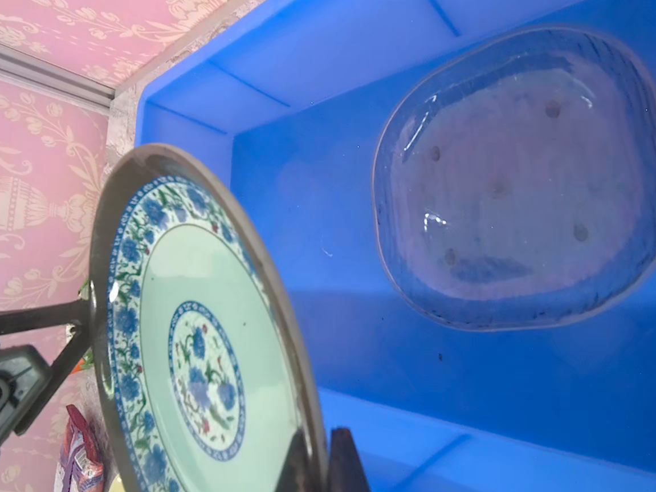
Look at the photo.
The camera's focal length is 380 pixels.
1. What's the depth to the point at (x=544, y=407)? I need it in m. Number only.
0.20
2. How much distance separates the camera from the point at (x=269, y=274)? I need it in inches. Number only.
3
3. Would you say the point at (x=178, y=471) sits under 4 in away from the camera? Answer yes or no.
no
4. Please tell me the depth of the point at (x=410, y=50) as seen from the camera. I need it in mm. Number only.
246
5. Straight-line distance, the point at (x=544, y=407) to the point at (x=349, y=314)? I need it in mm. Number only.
125
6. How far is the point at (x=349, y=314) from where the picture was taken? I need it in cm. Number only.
28
